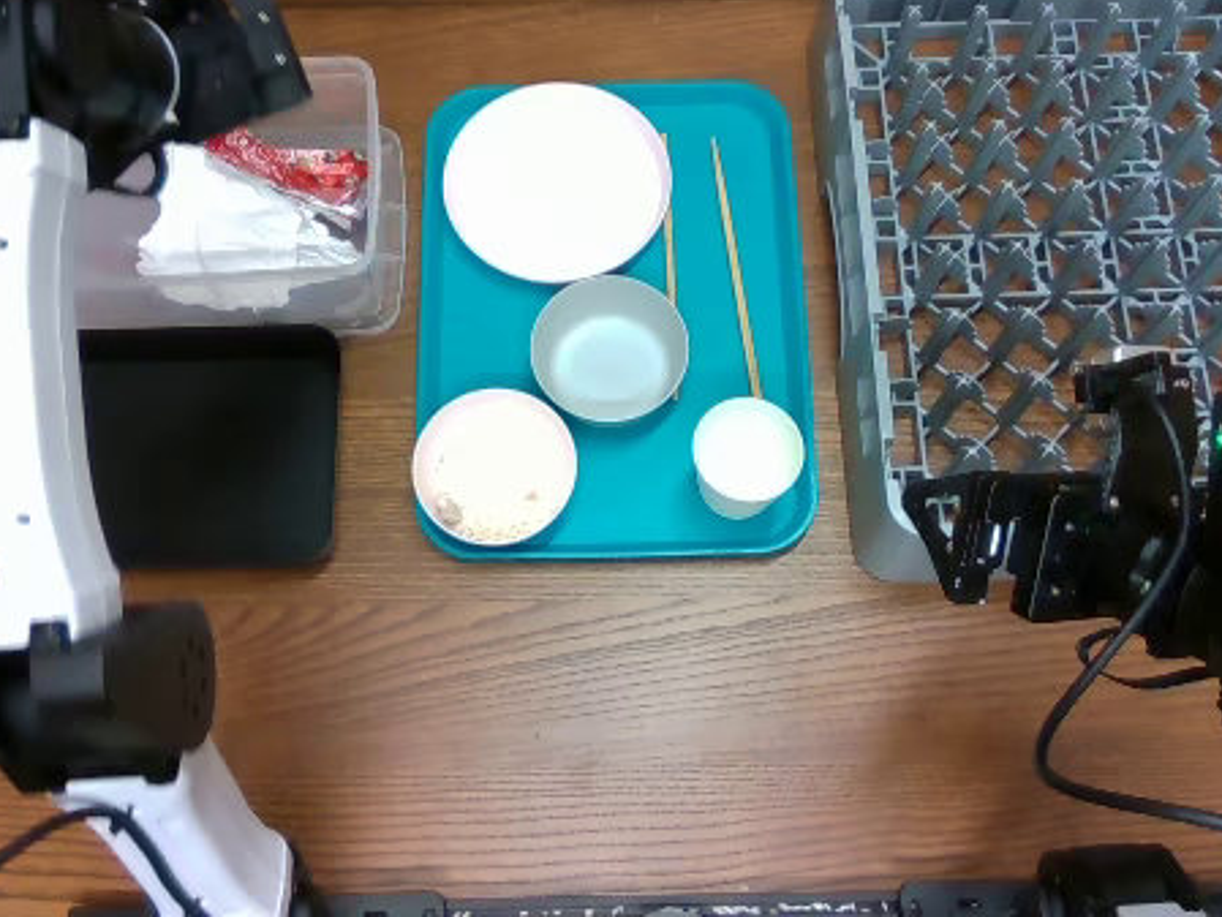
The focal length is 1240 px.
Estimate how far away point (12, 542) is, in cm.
42.5
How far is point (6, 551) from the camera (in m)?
0.42
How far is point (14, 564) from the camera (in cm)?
42.5
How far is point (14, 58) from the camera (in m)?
0.42
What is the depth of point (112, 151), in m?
0.61
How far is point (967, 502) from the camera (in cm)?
58.6
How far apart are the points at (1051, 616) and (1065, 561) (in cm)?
2.7
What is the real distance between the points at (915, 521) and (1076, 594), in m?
0.09
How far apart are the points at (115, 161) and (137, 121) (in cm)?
5.6
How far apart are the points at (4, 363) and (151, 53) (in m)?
0.19
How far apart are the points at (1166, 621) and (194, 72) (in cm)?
51.6
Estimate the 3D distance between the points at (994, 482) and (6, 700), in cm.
43.3
